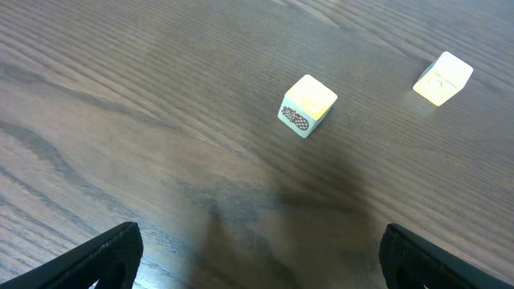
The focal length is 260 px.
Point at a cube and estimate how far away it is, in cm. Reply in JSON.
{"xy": [309, 99], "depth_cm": 18.4}
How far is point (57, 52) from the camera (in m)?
0.209
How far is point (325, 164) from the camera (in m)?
0.199
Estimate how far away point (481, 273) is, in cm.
6.1
